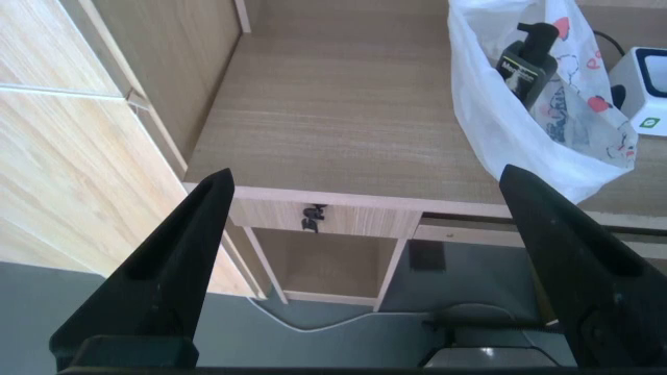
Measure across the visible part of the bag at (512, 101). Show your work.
Real size ~ 22.9 cm
Edge pixels: (459, 125), (603, 62)
Size in pixels = sqrt((603 - 459)**2 + (125 - 62)**2) = 157 px
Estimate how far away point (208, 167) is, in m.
0.461
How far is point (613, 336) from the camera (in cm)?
7.7
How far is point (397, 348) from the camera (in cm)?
101.8
